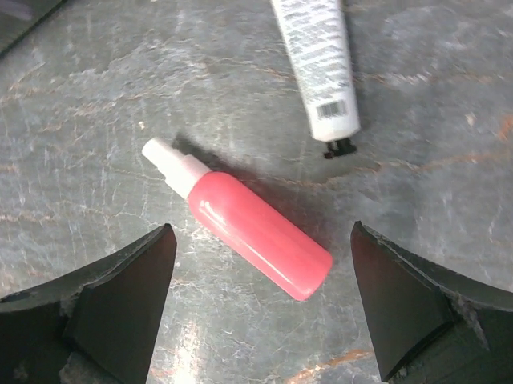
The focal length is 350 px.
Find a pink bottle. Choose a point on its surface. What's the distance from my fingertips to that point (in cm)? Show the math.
Where the fingertips would meet: at (262, 232), depth ≈ 15.0 cm
Pink bottle: at (233, 212), depth ≈ 18.6 cm
Forward = object depth - fingertip depth = 18.6 - 15.0 = 3.6 cm
Right of the fingertips ≈ -1.6 cm
Down from the fingertips ≈ -0.6 cm
Distance = √(forward² + right² + down²) = √(3.6² + (-1.6)² + (-0.6)²) = 4.0 cm
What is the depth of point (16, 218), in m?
0.263
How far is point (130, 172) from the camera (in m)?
0.231
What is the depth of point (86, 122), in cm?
23.1
